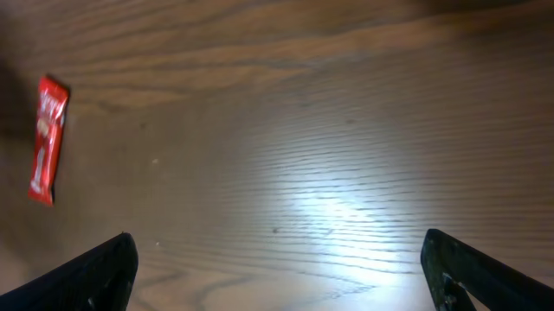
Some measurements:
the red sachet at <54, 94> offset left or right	left: 21.9cm
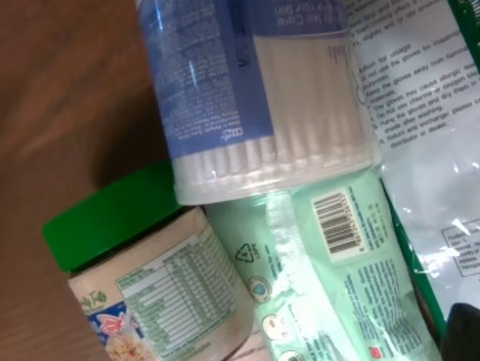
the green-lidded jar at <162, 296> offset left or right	left: 1.8cm
